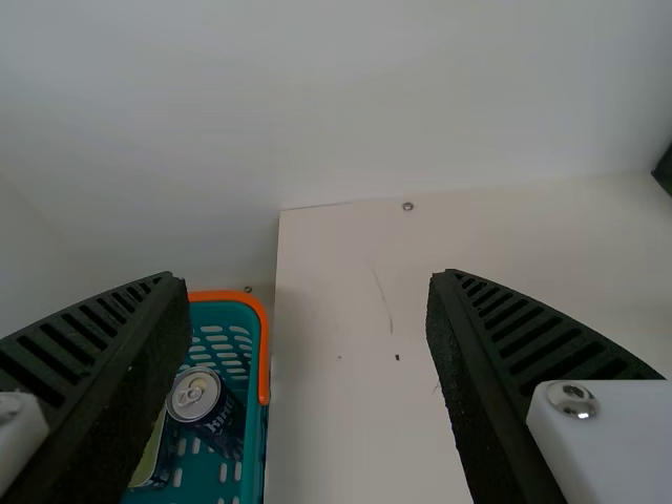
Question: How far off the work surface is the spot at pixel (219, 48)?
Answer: 217 millimetres

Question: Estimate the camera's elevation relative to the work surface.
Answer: 392 millimetres

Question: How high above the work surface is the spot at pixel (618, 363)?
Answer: 309 millimetres

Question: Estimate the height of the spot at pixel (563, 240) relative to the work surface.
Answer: 0 millimetres

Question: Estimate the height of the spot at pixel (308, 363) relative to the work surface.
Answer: 0 millimetres

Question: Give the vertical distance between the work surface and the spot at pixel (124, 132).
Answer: 143 millimetres

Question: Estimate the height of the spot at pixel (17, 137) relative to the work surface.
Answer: 155 millimetres

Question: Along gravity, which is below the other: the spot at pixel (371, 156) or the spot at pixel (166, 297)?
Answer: The spot at pixel (371, 156)

